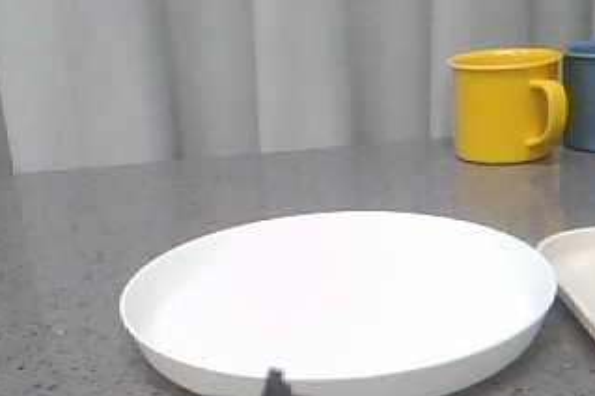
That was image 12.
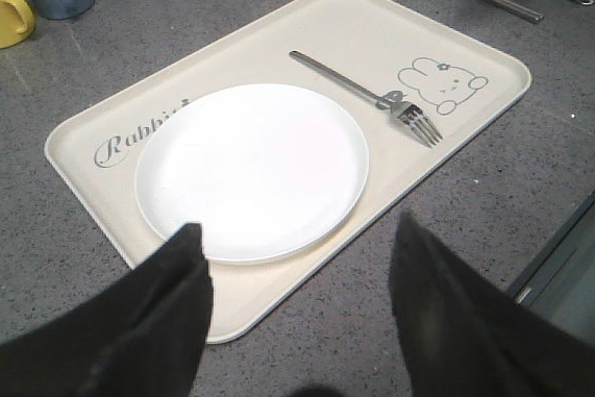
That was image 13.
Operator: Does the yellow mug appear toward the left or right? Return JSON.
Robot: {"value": "left"}
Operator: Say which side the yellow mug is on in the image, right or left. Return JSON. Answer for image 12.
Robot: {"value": "right"}
